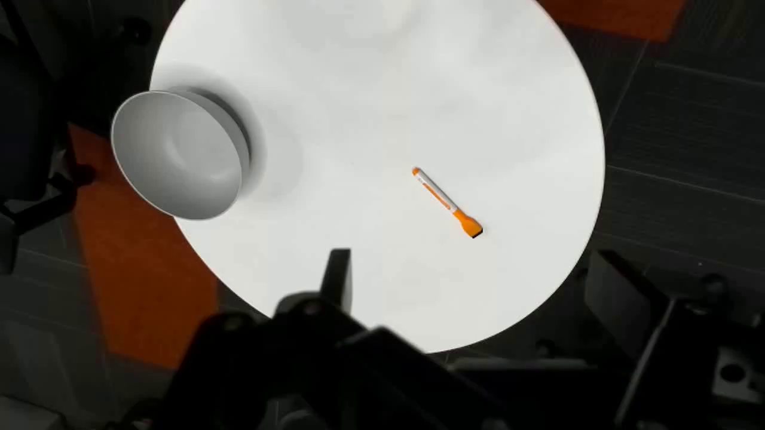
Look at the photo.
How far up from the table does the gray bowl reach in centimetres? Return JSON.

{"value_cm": 5.0}

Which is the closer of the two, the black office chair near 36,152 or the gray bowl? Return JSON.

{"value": "gray bowl"}

